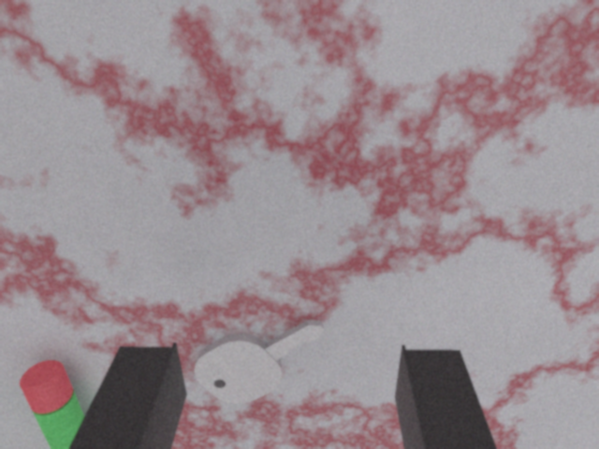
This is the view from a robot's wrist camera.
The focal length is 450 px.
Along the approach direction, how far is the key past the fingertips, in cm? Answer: 2.0
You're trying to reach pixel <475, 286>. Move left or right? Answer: right
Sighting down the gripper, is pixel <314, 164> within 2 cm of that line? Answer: no
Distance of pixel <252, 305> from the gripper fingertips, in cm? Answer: 2.8
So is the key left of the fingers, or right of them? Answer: left
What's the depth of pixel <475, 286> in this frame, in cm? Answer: 13.5
